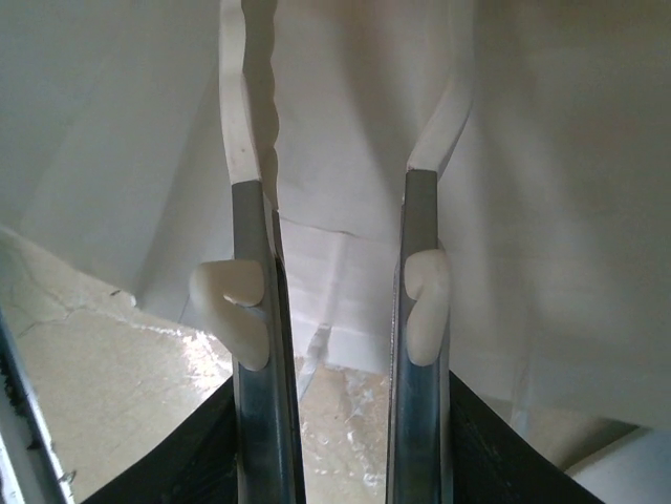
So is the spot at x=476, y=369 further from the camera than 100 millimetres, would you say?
Yes
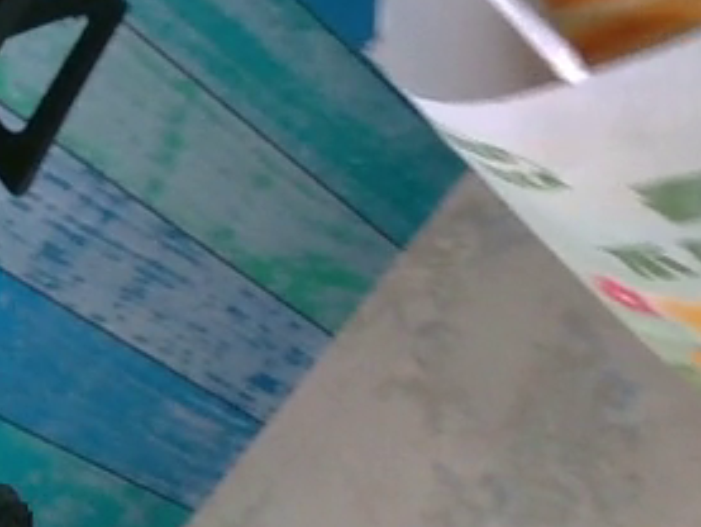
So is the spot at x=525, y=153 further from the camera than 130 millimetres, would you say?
Yes
